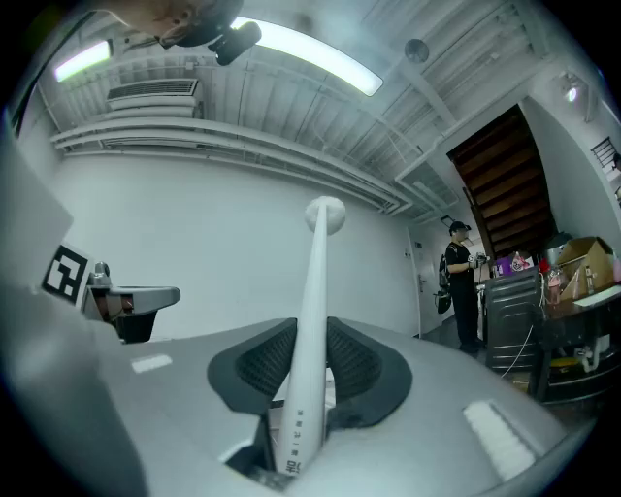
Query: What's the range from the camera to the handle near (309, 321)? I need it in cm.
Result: approximately 10.6 centimeters
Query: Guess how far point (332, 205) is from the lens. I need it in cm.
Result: approximately 30.3 centimeters
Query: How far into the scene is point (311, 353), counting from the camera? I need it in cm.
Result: approximately 9.2 centimeters
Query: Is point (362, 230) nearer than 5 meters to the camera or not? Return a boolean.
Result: true
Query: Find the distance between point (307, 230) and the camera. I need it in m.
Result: approximately 1.670 meters
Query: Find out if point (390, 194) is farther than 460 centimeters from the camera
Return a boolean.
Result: false
